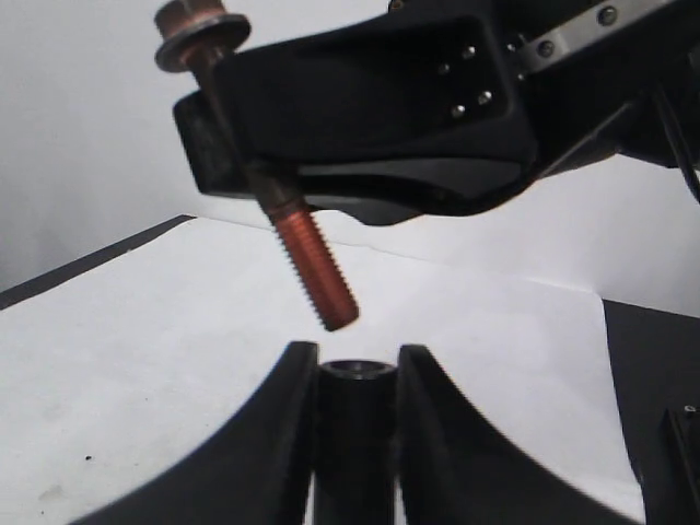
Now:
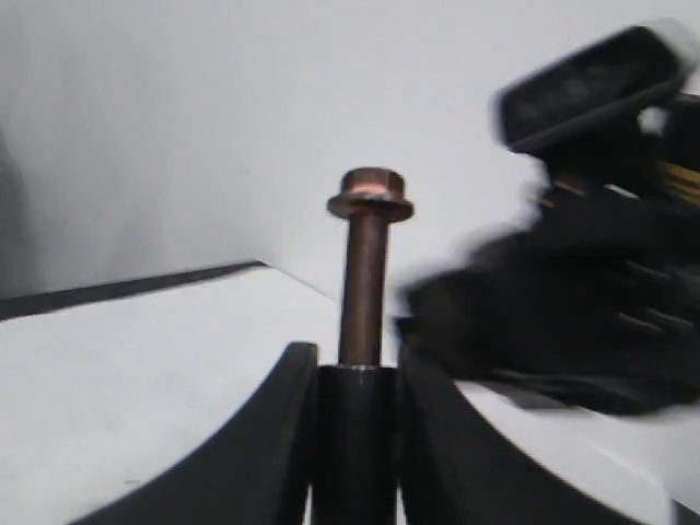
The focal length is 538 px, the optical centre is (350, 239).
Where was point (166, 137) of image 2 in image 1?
[43, 115]
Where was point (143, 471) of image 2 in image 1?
[113, 440]
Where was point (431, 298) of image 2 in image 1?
moved
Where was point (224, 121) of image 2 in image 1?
[98, 80]
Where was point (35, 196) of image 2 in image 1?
out of view
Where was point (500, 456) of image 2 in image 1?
on the gripper
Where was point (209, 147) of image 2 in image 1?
[92, 112]
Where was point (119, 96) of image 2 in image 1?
out of view
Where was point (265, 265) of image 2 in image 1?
[191, 217]
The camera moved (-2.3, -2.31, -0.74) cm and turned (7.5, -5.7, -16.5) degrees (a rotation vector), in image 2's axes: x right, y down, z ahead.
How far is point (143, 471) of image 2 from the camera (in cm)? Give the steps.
Match in image 1: (113, 440)
Lens distortion: small
With the camera's turn undone = (113, 440) rotated by (-7.5, 5.7, 16.5) degrees = (107, 442)
Shift in x = 107 - 143 = -36 px
Pixels from centre = 107 - 350 = -243 px
Depth = (focal length * move right - pixels from centre * move ahead) / shift = (538 * (-2.3) - (-243) * (-0.74)) / (-36) = (-1237.4 - 179.82) / (-36) = -1417.22 / (-36) = 39.4 cm
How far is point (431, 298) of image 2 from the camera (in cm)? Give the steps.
Match in image 1: it moved, so can't triangulate
Depth ~ 13.3 cm
